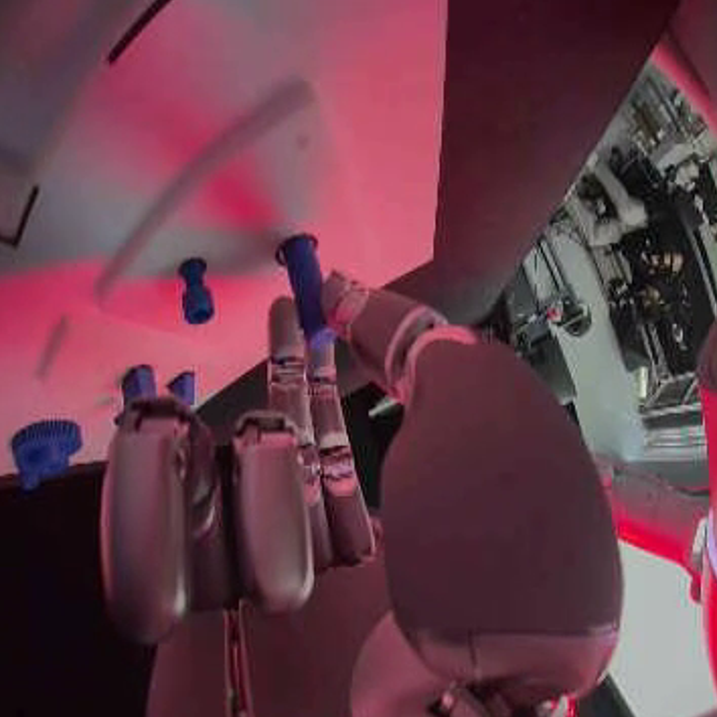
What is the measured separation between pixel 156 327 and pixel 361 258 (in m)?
0.125

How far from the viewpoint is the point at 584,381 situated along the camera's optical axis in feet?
6.435

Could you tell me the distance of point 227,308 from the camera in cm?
14.7

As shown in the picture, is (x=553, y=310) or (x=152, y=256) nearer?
(x=152, y=256)

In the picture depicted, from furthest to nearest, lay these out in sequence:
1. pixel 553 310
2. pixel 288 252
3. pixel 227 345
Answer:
1. pixel 553 310
2. pixel 227 345
3. pixel 288 252

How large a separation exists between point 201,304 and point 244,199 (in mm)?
37

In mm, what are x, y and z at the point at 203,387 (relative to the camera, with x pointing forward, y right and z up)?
(220, -137, -17)

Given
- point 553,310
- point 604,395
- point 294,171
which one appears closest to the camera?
point 294,171

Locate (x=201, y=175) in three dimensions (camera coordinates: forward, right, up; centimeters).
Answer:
(7.8, -5.3, 5.1)

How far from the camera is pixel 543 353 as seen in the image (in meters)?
1.235

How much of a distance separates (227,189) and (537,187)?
8.68 inches

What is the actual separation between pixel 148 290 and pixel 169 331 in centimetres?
3.5

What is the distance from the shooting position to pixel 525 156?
14.4cm

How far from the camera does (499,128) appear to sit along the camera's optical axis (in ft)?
0.386

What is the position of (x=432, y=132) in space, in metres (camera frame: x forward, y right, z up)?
(0.109, 0.032, 0.084)

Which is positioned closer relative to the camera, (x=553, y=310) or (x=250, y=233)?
(x=250, y=233)

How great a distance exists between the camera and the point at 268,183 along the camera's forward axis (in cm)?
9.5

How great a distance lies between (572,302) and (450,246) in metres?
1.522

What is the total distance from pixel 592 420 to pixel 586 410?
0.107 metres

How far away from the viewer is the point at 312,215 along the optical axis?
123 millimetres

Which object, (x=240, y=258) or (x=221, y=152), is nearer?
(x=221, y=152)

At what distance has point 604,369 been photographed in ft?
6.299

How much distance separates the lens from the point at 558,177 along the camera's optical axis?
0.172 metres
